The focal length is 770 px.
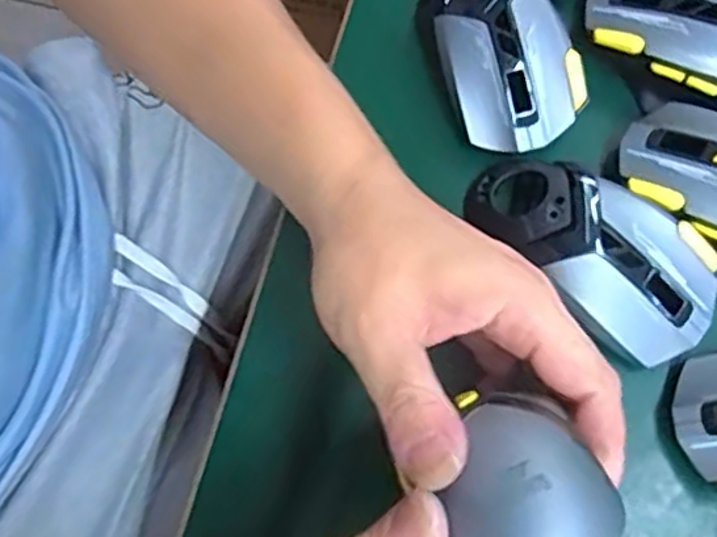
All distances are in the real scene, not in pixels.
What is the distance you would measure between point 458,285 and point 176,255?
10.34 inches

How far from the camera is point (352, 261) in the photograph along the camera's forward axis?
0.271m

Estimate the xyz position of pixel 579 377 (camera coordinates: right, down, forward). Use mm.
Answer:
(77, 37, 262)

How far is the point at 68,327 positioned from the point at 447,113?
232mm

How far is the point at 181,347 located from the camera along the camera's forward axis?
0.493 m

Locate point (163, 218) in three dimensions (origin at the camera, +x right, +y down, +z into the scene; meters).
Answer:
(-0.118, -0.032, 0.486)

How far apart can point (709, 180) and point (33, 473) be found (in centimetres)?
37.9

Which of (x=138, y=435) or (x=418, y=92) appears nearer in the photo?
(x=418, y=92)

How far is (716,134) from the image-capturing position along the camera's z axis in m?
0.342

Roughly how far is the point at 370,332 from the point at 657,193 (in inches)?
6.41

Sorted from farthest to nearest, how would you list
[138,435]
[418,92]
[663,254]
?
1. [138,435]
2. [418,92]
3. [663,254]

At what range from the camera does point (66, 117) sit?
48.5cm

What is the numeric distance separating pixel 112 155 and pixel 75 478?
7.53 inches

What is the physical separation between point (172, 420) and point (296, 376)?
0.454ft

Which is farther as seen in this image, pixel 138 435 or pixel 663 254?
pixel 138 435

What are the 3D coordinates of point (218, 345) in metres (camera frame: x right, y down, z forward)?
(-0.089, 0.050, 0.516)

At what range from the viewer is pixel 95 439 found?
17.78 inches

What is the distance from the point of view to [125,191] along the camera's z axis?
1.594 ft

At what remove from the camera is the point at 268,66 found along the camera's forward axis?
0.319 metres

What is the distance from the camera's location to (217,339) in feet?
1.690

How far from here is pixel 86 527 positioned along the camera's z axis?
16.96 inches

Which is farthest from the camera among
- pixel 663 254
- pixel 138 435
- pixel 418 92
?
pixel 138 435
